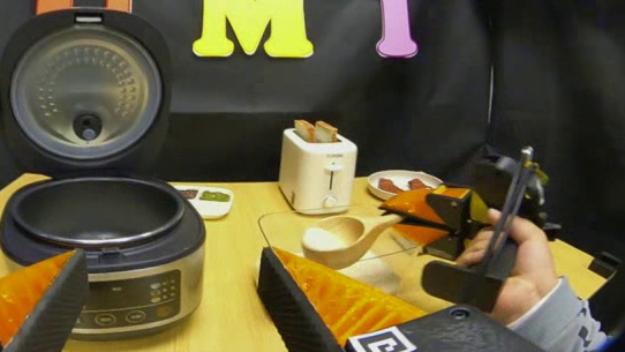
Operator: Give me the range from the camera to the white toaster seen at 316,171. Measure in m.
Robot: 0.724 metres
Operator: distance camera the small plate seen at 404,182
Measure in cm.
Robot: 97.1 centimetres
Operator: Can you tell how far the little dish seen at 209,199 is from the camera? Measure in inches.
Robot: 30.6 inches
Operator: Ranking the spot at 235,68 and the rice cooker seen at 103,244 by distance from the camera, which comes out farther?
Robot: The spot at 235,68
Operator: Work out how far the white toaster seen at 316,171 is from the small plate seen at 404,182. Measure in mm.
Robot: 347 millimetres
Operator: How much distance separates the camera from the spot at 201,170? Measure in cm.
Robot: 99.9 centimetres
